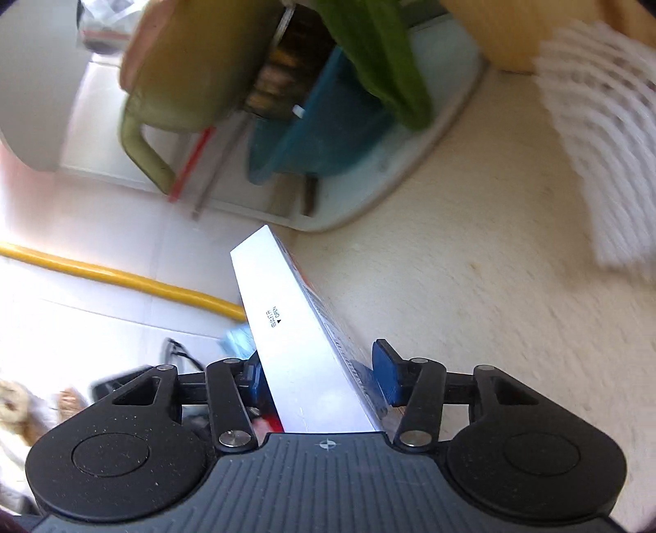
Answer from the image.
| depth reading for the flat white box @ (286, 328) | 109 mm. |
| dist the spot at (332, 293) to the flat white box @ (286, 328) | 134 mm. |
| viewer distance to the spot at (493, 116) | 133 mm. |
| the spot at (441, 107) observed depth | 168 mm. |
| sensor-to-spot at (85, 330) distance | 327 mm. |
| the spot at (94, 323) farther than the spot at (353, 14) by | 217 mm. |
